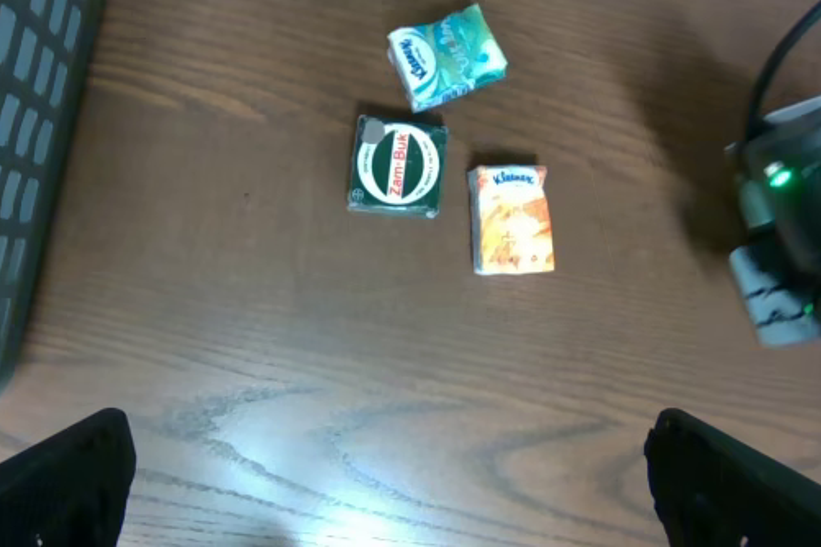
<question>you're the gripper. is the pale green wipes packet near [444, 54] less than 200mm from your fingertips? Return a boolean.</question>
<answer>False</answer>
